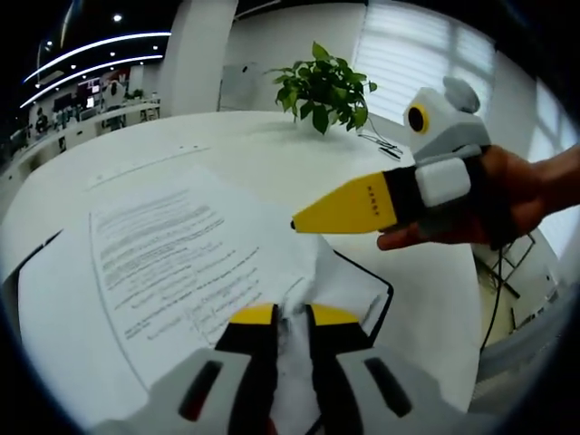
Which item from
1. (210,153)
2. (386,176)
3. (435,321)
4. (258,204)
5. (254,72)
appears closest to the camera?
(386,176)

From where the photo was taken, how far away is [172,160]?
11.84 inches

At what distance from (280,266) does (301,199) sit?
0.130 meters

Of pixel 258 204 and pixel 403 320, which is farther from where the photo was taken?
pixel 258 204

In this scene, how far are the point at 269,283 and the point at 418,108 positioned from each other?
19.0cm

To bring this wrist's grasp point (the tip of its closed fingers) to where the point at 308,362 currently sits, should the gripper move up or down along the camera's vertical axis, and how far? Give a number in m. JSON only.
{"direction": "down", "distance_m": 0.029}

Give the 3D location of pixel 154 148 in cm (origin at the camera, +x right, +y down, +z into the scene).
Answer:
(-32.8, -16.6, 34.7)

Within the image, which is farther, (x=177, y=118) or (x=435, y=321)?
(x=177, y=118)

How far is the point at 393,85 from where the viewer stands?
1542 mm

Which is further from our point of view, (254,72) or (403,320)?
(254,72)

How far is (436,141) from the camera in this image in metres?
0.112

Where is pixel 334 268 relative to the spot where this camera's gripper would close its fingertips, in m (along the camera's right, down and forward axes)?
(0.032, -0.015, 0.040)

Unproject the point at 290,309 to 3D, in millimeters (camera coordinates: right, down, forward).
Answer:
(-1, 61, 117)

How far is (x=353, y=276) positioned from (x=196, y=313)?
0.126m

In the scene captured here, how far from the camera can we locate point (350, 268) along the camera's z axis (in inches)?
6.25

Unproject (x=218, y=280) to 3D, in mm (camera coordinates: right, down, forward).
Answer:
(-54, 47, 129)

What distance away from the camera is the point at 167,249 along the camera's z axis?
0.453 ft

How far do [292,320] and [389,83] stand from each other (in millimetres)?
2406

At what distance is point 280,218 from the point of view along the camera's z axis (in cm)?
20.3

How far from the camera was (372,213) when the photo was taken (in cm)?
9.3

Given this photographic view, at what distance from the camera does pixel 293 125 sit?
0.781 meters

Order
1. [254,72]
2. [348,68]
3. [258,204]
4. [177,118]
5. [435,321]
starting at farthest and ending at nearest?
[254,72]
[177,118]
[348,68]
[258,204]
[435,321]

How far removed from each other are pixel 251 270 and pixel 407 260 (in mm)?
182

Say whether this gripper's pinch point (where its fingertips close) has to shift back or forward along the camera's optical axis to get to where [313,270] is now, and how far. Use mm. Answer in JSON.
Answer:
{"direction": "forward", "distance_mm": 34}

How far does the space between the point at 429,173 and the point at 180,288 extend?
0.171 m

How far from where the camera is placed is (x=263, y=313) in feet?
0.314

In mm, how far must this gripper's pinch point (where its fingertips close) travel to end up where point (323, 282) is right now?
35
